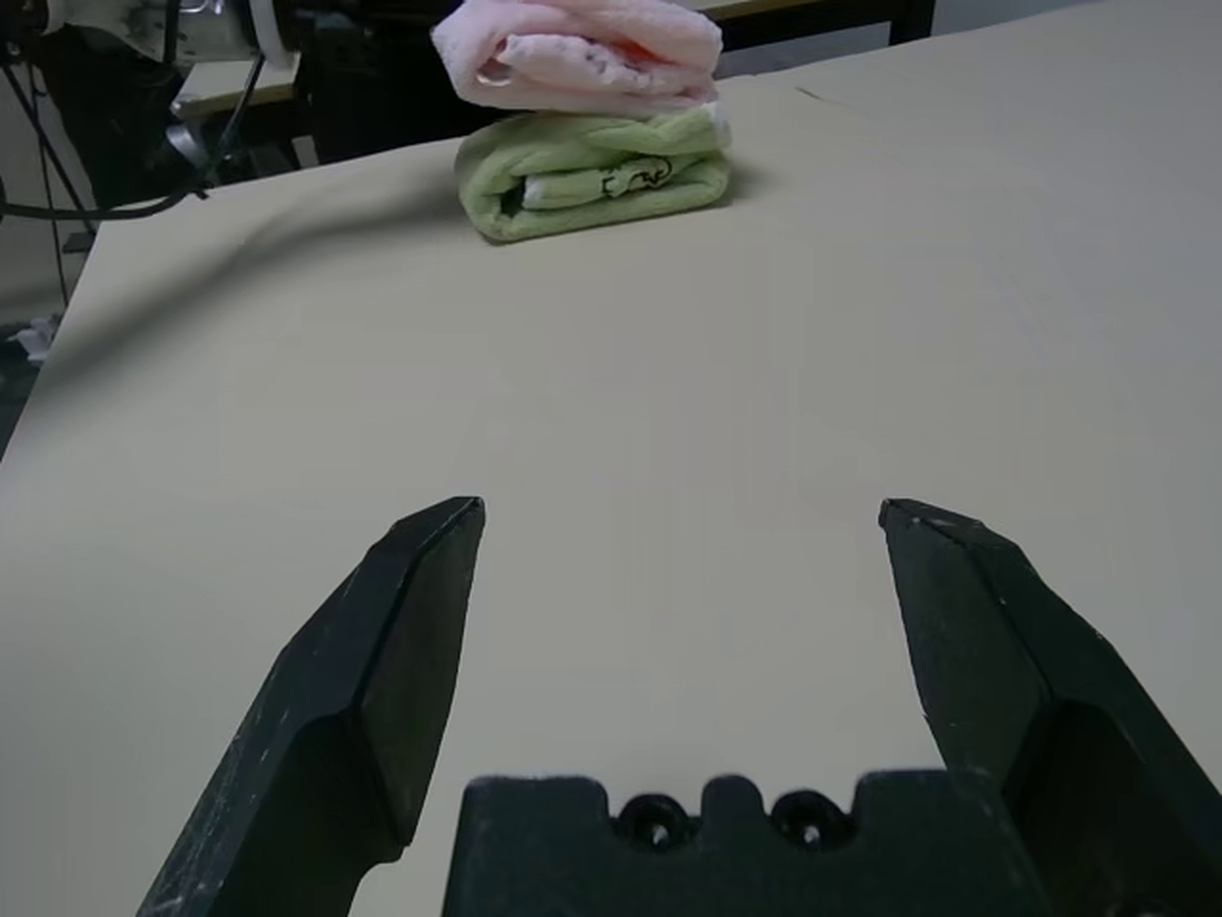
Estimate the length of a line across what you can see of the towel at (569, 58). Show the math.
Actual size ≈ 15.8 cm
Opposite edges: (442, 58), (716, 58)
Size in pixels = 716 − 442 = 274 px
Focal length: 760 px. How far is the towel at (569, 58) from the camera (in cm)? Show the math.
Depth = focal length × actual size / size in pixels = 760 × 15.8 / 274 = 43.8 cm
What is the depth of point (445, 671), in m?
0.11
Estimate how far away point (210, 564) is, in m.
0.26
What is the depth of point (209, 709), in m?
0.21
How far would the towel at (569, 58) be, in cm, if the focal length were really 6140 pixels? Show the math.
Depth = focal length × actual size / size in pixels = 6140 × 15.8 / 274 = 354.1 cm
